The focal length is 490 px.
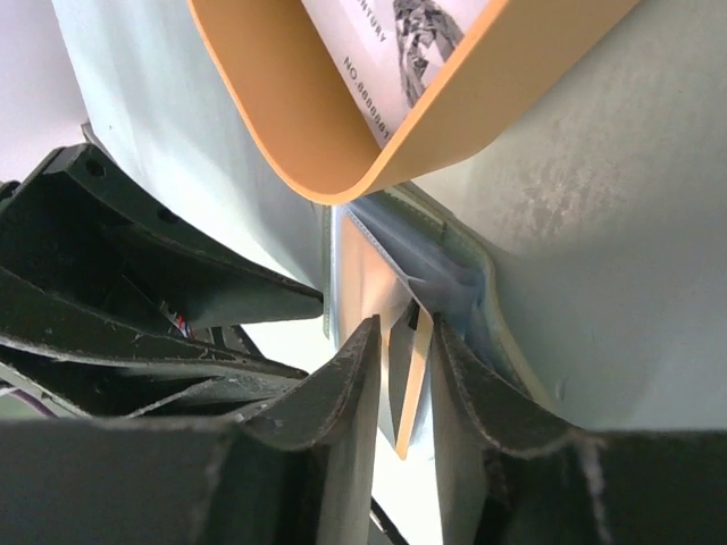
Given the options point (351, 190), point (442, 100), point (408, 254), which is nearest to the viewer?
point (442, 100)

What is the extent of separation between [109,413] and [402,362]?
12.1 centimetres

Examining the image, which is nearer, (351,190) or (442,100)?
(442,100)

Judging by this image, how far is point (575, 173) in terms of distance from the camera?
0.105m

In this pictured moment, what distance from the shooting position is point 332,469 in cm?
7.3

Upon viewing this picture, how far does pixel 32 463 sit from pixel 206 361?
0.164 m

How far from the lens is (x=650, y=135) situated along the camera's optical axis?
8.9 centimetres

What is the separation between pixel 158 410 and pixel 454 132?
183 mm

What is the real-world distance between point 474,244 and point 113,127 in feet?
1.618

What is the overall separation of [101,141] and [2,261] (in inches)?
18.69

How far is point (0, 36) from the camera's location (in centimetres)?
56.5

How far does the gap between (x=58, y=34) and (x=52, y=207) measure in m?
0.515

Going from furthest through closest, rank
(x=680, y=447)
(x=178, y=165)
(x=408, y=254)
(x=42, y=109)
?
(x=42, y=109) → (x=178, y=165) → (x=408, y=254) → (x=680, y=447)

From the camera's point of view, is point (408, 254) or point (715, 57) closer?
point (715, 57)

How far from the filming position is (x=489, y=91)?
0.261ft

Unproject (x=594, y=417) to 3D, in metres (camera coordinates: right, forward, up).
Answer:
(0.062, 0.125, -0.039)

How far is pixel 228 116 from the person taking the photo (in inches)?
10.13

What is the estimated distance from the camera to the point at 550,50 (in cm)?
7.6

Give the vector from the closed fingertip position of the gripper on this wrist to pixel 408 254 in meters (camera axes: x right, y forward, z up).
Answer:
(0.001, -0.005, 0.022)

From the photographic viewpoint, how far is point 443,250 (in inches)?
5.55

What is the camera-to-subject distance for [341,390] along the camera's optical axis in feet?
0.302

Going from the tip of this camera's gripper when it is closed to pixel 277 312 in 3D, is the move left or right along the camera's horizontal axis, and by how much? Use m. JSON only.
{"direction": "left", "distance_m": 0.053}

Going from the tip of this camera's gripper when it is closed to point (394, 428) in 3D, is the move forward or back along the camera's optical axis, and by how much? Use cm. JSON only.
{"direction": "forward", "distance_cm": 3.9}

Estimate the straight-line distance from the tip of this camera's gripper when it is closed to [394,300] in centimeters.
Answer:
1.1

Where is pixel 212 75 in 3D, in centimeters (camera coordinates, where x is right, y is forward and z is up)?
(-7.6, 25.6, 10.0)

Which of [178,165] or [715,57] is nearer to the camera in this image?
[715,57]

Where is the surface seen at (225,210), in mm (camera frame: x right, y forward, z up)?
(-86, 317, 39)
